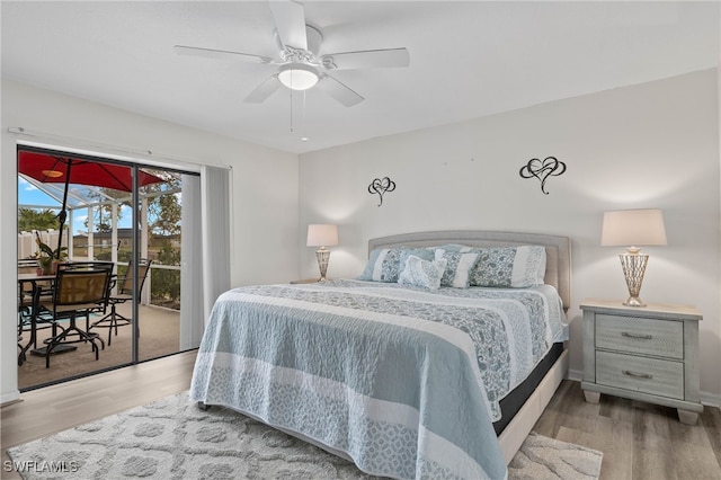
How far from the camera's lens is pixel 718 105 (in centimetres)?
267

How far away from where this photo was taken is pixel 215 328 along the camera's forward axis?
2516mm

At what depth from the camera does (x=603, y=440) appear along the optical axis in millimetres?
2201

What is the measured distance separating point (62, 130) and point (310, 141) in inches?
95.8

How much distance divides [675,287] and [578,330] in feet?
2.50

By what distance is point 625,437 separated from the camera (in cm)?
222

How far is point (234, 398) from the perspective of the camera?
2340 mm

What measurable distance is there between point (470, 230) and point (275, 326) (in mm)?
2316

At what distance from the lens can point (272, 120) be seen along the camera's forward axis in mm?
3816

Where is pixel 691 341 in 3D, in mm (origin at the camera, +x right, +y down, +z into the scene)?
(2117, 653, 2373)

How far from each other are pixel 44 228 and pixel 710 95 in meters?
5.55

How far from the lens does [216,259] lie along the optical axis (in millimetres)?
4207

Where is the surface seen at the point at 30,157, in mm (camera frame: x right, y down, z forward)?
(-2816, -708, 3168)

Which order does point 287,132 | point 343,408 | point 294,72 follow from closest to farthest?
point 343,408, point 294,72, point 287,132

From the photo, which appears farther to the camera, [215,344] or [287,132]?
[287,132]

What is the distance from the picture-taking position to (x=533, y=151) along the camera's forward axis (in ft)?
11.2

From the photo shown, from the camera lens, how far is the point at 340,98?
8.54ft

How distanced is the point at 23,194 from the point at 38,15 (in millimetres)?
1759

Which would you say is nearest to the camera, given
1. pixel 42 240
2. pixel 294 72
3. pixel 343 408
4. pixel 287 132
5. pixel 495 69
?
pixel 343 408

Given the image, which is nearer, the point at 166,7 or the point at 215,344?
the point at 166,7

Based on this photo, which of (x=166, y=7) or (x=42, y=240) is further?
(x=42, y=240)

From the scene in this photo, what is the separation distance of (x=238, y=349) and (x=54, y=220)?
8.20 ft

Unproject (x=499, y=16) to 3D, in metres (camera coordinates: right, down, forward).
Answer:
(0.78, -1.25, 2.07)
